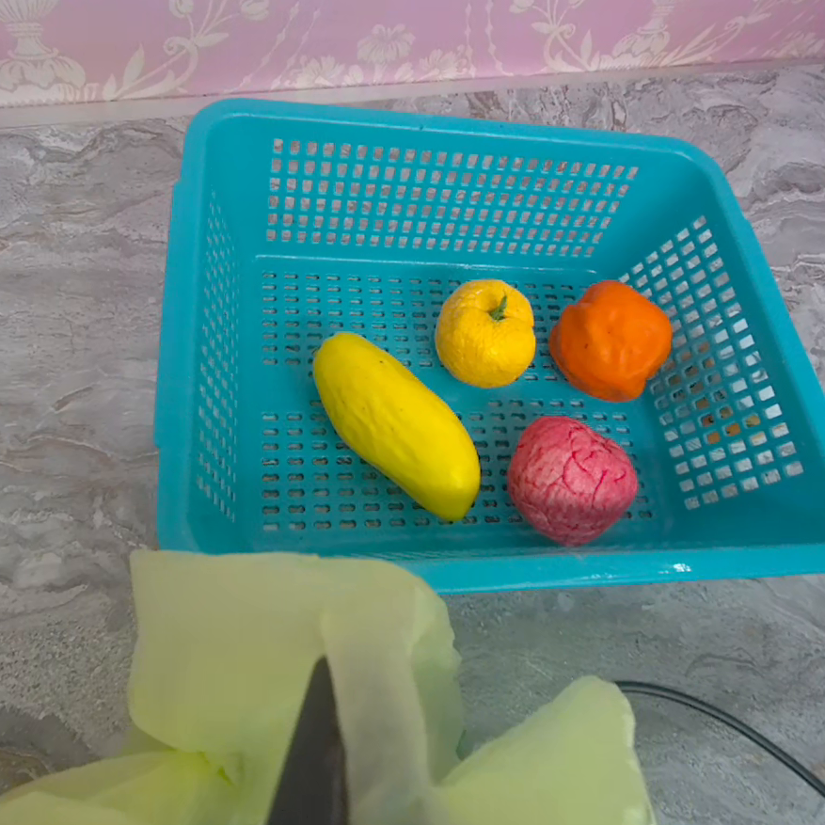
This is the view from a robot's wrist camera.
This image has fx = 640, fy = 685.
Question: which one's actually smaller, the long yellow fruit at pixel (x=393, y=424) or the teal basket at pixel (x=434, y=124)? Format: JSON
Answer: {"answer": "long yellow fruit"}

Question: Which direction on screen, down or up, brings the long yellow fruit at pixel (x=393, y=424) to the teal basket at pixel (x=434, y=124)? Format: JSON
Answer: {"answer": "up"}

